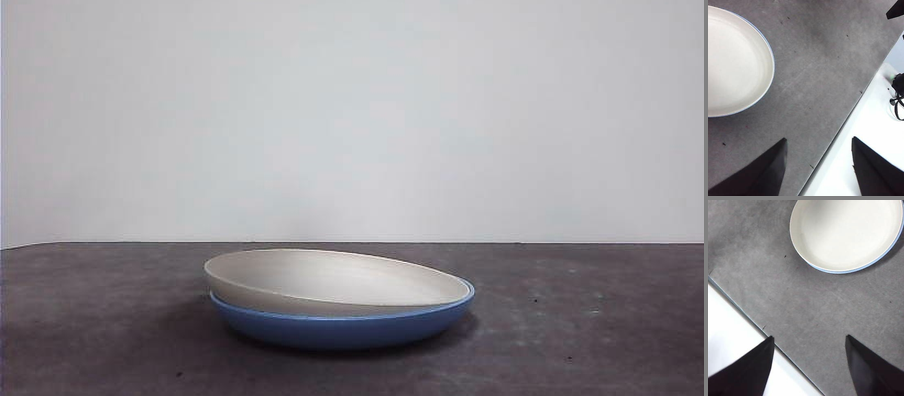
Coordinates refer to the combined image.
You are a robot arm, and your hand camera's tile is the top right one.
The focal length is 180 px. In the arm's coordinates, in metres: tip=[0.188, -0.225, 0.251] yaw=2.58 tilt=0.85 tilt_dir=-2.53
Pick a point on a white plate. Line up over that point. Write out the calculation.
White plate: at (723, 61)
Where the gripper would land: (767, 165)
Gap right in the picture ≈ -0.095 m
Gap up in the picture ≈ 0.168 m
Picture right, in the arm's axes = (cos(yaw), sin(yaw)) = (cos(2.58), sin(2.58)) = (-0.846, 0.533)
Picture up, in the arm's axes = (-sin(yaw), cos(yaw)) = (-0.533, -0.846)
Move = gap right * picture right + gap up * picture up = -0.095 * (-0.846, 0.533) + 0.168 * (-0.533, -0.846) = (-0.009, -0.193) m
Target = tip + move = (0.188, -0.225) + (-0.009, -0.193) = (0.179, -0.418) m
Length of the move = sqrt((-0.009)^2 + (-0.193)^2) = 0.193 m
Lined up to begin with (within 0.02 m)? 0.193 >= 0.02, so no
